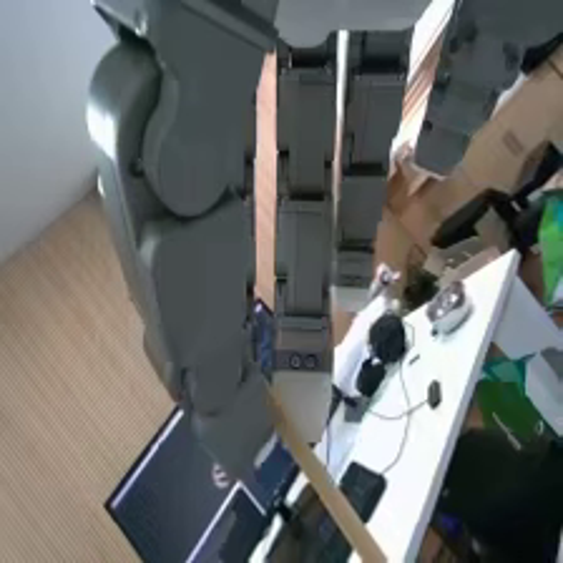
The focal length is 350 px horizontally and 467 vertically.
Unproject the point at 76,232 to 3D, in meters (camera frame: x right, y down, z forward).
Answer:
(-1.571, -0.270, 2.576)

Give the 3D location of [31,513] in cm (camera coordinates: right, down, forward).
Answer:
(-154.4, 107.3, 208.2)

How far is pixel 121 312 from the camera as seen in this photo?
8.317 ft

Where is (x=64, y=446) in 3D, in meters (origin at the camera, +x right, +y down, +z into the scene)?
(-1.437, 0.814, 2.219)

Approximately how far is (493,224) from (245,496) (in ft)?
7.169

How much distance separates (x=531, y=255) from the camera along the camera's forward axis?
2.270 metres

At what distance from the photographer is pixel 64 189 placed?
7.810 ft

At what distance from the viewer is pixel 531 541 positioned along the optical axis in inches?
30.73

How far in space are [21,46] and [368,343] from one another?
1.524 metres

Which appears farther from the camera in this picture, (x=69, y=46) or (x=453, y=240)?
(x=453, y=240)

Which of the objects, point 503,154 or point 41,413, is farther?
point 503,154

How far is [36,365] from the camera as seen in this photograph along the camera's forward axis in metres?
2.287

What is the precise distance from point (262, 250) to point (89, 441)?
1.599 meters

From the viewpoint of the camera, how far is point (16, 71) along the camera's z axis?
1.369 metres

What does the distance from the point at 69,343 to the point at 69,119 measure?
1164mm

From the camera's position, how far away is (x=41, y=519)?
208.9 centimetres

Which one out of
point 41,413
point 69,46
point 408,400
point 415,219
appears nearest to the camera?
point 408,400

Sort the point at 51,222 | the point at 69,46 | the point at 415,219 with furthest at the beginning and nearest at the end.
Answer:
the point at 415,219 > the point at 51,222 > the point at 69,46

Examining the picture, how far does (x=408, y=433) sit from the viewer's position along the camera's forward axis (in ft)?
2.457

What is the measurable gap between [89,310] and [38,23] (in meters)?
1.562

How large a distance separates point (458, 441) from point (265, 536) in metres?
0.617

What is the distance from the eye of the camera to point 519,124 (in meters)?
2.560
